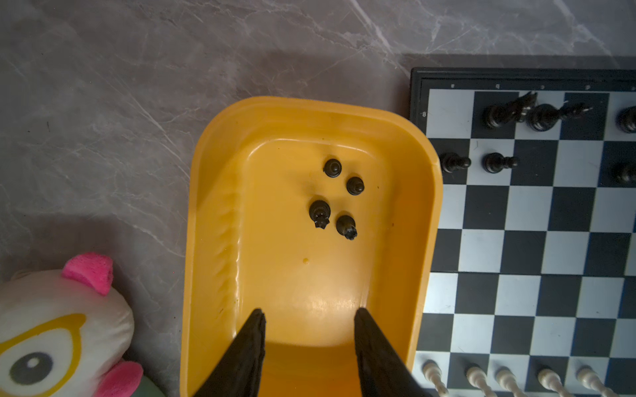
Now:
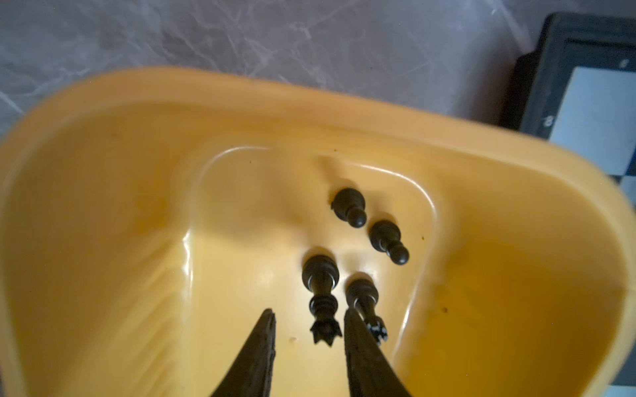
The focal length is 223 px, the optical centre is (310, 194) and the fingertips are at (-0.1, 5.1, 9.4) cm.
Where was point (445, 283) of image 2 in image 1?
[391, 211]
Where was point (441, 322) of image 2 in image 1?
[391, 233]
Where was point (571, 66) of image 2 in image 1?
[427, 88]
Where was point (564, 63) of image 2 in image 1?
[423, 87]
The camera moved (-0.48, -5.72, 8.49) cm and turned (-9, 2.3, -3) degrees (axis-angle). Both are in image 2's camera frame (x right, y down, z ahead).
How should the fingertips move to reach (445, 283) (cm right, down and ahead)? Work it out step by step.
Same point in image 1: (391, 211)
Lens distortion: small
Corrected for the turn = (391, 211) rotated by (9, -2.3, 3) degrees = (381, 180)
Shift in y = 180 - 283 = -103 px
Pixels from centre = 180 - 194 = -14 px
Depth = (focal length · move down - pixels from centre · move ahead) / shift = (223 · (-5.72) - (-14) · 8.49) / (-103) = (-1275.56 - (-118.86)) / (-103) = -1156.7 / (-103) = 11.2 cm
Right of the camera ≈ 6.8 cm
Down from the camera ≈ 4.2 cm
From the fingertips = (right, down, depth) - fingertips = (6.8, 4.2, 11.2) - (-0.1, 5.1, 9.4) = (6.9, -0.9, 1.8) cm
Between the fingers? no
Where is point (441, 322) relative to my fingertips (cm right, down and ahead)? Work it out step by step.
Same point in image 1: (391, 233)
Lens distortion: small
Corrected for the turn = (391, 233) rotated by (9, -2.3, 3) degrees = (379, 201)
Shift in y = 201 - 322 = -121 px
Pixels from centre = 201 - 194 = 7 px
Depth = (focal length · move down - pixels from centre · move ahead) / shift = (223 · (-5.72) - 7 · 8.49) / (-121) = (-1275.56 - 59.43) / (-121) = -1334.99 / (-121) = 11.0 cm
Right of the camera ≈ 6.5 cm
Down from the camera ≈ 5.8 cm
From the fingertips = (right, down, depth) - fingertips = (6.5, 5.8, 11.0) - (-0.1, 5.1, 9.4) = (6.6, 0.7, 1.6) cm
Between the fingers? no
